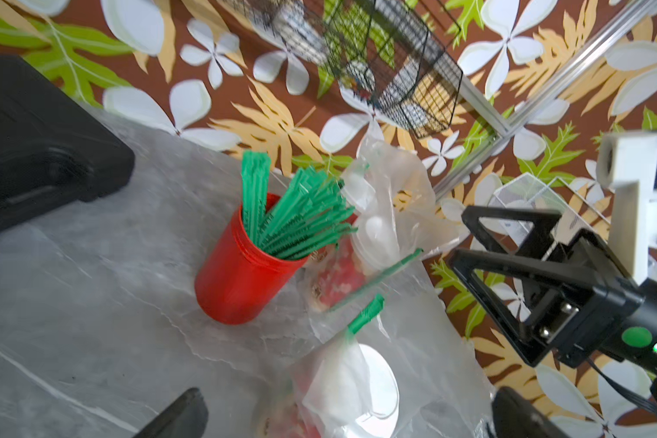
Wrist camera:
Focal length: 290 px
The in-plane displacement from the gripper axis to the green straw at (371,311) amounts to 0.9 inches right and 3.9 inches down.
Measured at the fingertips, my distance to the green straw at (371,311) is 7.6 inches.
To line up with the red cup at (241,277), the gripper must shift left.
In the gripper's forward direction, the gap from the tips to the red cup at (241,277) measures 9.1 inches.
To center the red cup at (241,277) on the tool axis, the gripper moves 5.0 inches left and 4.2 inches down.
